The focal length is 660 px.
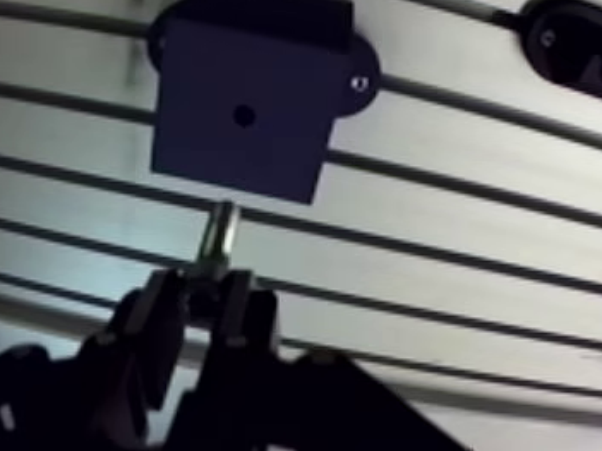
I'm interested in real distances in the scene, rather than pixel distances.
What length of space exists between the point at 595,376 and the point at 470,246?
0.170 m

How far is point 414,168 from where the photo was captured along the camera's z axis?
365 mm

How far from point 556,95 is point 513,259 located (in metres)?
0.112

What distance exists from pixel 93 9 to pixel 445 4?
0.586 ft

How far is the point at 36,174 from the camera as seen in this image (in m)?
0.381

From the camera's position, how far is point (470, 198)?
14.49 inches

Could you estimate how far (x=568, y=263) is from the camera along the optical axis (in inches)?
15.38

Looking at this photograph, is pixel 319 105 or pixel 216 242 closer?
pixel 216 242

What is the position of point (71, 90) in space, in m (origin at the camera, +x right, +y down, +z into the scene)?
(-0.128, -0.075, 0.344)

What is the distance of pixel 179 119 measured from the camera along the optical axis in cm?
27.2

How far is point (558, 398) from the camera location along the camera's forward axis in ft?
1.548

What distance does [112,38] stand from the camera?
325 mm

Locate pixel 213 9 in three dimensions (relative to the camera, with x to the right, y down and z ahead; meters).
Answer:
(-0.036, -0.089, 0.260)

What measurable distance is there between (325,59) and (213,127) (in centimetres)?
5.6

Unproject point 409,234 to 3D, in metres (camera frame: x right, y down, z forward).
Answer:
(0.064, 0.005, 0.386)

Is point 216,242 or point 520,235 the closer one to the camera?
point 216,242

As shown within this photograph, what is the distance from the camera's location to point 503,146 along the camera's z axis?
34.7cm

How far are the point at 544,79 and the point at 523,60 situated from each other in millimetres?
15

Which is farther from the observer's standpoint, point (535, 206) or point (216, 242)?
point (535, 206)

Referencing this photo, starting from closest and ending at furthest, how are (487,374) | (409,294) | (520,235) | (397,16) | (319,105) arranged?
(319,105)
(397,16)
(520,235)
(409,294)
(487,374)

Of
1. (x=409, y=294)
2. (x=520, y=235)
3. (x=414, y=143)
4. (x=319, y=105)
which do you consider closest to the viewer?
(x=319, y=105)

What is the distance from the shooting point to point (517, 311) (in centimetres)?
41.6

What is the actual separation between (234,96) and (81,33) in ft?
0.387
